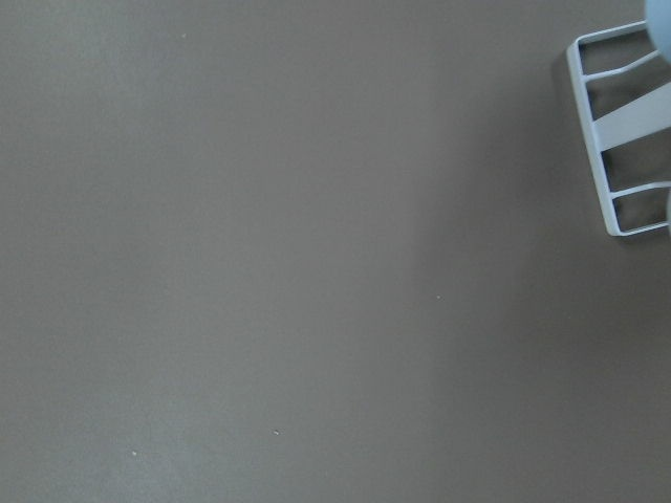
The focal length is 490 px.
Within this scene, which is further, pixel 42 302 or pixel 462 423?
pixel 42 302

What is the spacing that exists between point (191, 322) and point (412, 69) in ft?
0.852

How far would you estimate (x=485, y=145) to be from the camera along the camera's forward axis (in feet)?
1.217

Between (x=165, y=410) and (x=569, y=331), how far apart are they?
0.310 m

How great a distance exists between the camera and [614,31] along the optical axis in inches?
13.98

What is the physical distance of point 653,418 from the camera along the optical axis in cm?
35.3

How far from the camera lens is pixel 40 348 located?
15.12 inches

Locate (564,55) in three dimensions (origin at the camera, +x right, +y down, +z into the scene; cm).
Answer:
(17.1, -14.9, 36.3)

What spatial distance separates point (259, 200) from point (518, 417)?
9.98 inches

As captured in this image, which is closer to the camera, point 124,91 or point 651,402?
point 651,402

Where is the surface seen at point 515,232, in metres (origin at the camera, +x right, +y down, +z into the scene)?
(0.134, -0.017, 0.366)

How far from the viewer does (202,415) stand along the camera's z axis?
1.218 ft

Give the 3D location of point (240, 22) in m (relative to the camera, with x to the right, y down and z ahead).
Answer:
(-0.076, -0.185, 0.389)

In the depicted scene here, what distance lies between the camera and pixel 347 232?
0.374 meters

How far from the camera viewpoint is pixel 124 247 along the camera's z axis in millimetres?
383

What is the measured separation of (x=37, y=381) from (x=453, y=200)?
1.162 ft

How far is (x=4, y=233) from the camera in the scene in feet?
1.281

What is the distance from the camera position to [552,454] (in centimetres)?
35.5

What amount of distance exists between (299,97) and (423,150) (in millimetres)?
105

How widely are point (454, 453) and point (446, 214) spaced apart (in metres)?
0.177
